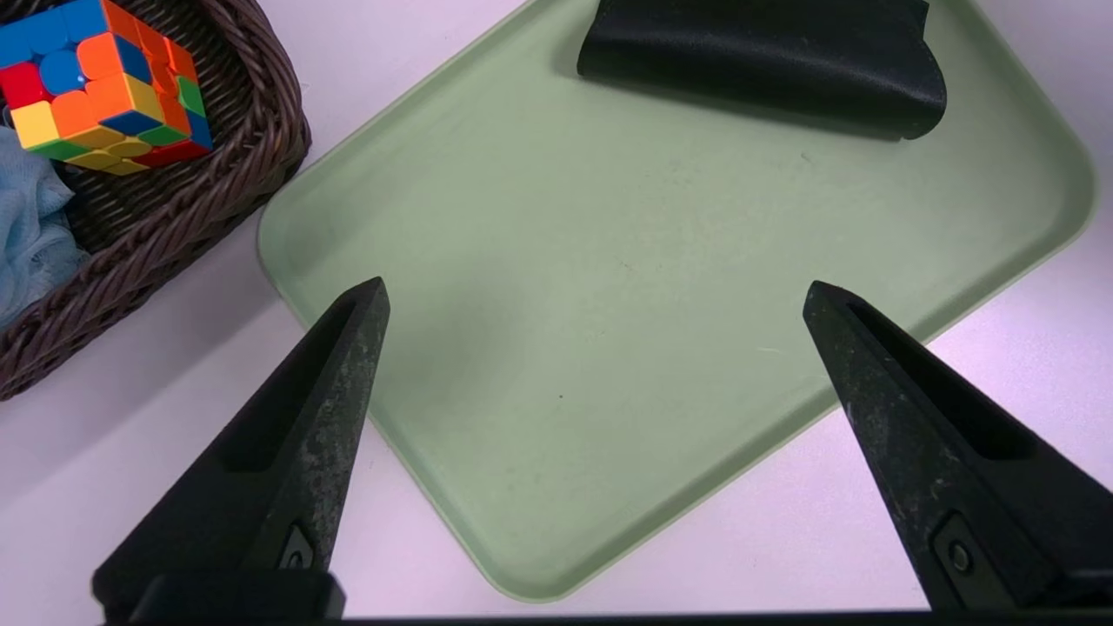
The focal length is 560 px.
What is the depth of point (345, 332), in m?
0.101
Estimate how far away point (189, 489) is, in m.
0.070
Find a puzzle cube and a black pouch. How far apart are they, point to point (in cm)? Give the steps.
Puzzle cube: pixel (103, 83), depth ≈ 24.1 cm
Black pouch: pixel (765, 61), depth ≈ 26.4 cm
Difference in the image plane ≈ 29.6 cm
Depth difference = 26.4 − 24.1 = 2.3 cm
Distance = √(difference in the image plane² + depth difference²) = √(29.6² + 2.3²) = 29.7 cm
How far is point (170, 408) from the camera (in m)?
0.325
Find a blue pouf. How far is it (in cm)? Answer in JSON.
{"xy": [26, 226], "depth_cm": 25.6}
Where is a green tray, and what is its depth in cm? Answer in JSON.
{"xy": [608, 303], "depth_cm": 30.6}
